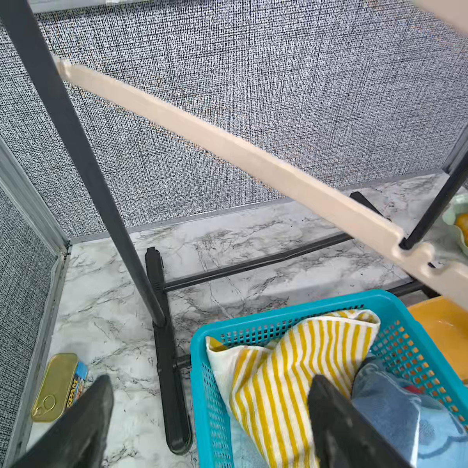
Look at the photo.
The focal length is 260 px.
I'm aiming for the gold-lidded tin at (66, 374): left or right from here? Left
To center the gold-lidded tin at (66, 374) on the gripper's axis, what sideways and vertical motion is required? 23.1 centimetres to the left and 29.6 centimetres down
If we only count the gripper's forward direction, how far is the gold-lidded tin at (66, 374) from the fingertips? 22.8 centimetres
